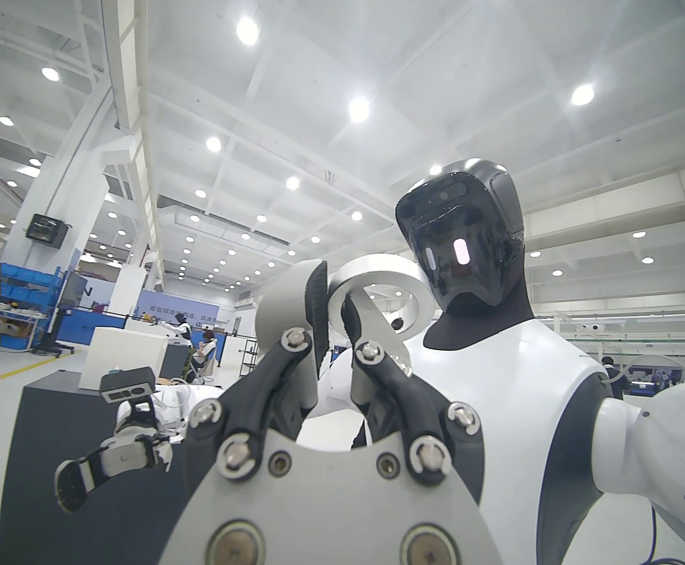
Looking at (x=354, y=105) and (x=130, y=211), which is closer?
(x=354, y=105)

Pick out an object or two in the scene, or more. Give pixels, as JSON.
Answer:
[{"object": "large silver metal ring", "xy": [374, 264]}]

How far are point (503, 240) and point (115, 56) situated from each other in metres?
5.852

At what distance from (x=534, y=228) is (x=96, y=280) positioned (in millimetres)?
11440

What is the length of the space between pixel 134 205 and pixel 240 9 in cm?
556.6

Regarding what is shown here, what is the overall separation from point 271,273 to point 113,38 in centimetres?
625.6

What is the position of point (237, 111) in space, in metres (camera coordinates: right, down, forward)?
(-1.805, -3.287, 4.673)

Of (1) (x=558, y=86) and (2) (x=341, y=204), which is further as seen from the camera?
(2) (x=341, y=204)

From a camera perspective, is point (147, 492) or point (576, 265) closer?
point (147, 492)

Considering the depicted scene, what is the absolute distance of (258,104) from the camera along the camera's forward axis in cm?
458.8

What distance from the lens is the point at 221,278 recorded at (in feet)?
26.681

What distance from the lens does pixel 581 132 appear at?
4.152 meters

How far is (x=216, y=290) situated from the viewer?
7.972 metres

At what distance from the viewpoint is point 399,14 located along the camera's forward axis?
3279 mm

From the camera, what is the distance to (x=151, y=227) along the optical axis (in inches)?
285.56

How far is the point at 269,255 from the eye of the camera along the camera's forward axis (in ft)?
27.258

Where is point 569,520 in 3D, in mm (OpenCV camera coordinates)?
(232, 231, 218)

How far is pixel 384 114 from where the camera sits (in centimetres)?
451.1
